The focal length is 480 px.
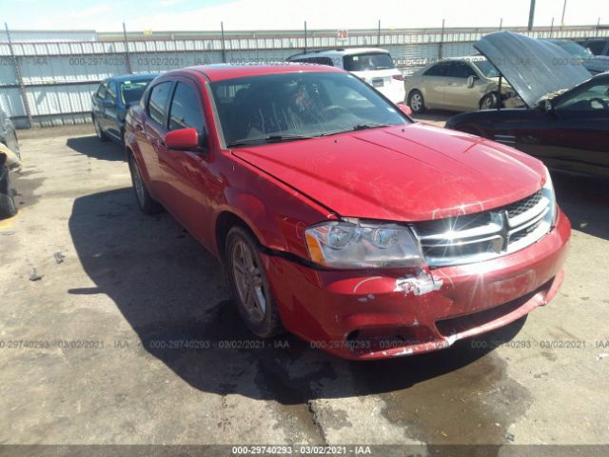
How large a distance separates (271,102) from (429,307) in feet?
6.68

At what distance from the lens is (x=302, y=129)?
3.45 metres

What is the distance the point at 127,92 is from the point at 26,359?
758cm

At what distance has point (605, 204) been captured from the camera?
5371 millimetres

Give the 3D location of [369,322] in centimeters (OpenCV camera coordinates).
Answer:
(31, 45, 226)

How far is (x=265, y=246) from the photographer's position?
263 centimetres

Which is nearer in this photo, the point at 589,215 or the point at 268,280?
the point at 268,280

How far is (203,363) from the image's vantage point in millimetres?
2920

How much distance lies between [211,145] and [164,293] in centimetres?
132

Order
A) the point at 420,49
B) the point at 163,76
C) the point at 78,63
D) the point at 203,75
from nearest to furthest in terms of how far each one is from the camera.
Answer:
the point at 203,75
the point at 163,76
the point at 78,63
the point at 420,49

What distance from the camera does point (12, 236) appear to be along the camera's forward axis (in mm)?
5391

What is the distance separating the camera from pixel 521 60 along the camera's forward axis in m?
5.51

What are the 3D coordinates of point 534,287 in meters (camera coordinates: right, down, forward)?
(1.22, 0.31, 2.53)

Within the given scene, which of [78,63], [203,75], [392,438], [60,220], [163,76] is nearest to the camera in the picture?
[392,438]

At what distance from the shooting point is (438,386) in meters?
2.59

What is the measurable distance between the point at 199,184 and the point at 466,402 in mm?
2255

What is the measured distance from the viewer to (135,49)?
15602 mm

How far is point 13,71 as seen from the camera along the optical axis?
14.2 metres

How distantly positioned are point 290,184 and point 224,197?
0.64m

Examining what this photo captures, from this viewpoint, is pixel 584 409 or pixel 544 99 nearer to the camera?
pixel 584 409

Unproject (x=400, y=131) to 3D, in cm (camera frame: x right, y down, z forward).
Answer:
(70, -70, 348)

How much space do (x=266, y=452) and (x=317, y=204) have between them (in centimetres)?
121

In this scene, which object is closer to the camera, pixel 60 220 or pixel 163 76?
pixel 163 76
